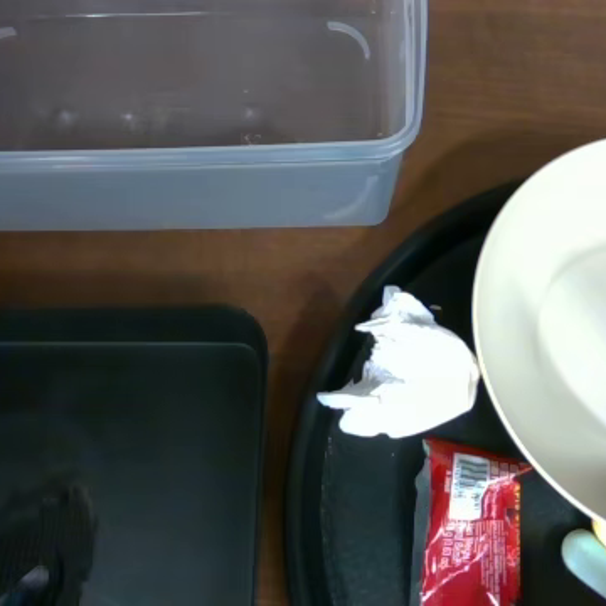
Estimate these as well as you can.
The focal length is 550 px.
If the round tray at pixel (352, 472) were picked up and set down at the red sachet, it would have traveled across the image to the right.
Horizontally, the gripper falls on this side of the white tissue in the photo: left
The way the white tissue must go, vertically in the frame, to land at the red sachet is down.
